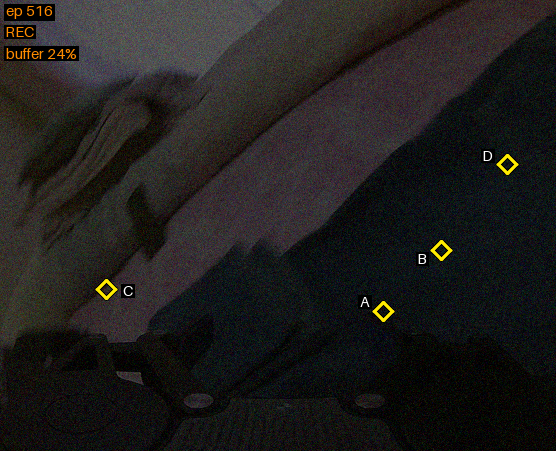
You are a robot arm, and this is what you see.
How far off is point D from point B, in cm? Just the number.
9.2
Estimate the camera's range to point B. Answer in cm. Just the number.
18.5
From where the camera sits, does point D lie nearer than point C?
Yes.
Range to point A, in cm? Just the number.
19.5
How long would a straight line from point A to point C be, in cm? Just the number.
77.1
